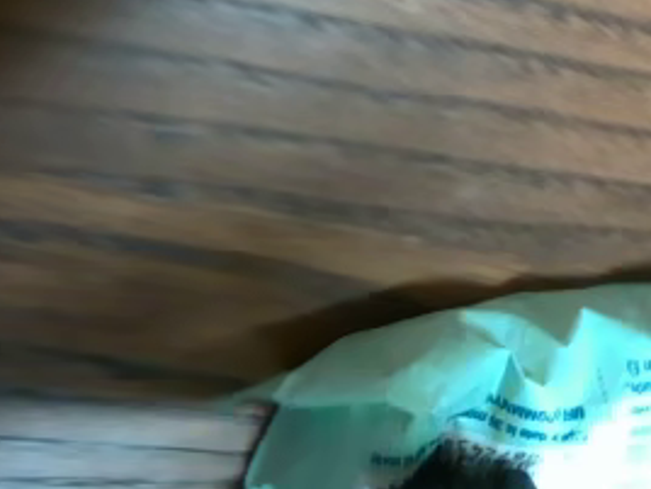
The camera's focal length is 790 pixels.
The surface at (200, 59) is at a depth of 7.5 centimeters.
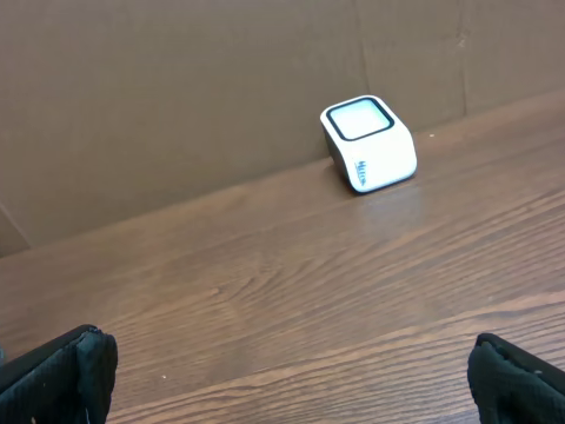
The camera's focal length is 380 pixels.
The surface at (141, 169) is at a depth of 63.2 centimeters.
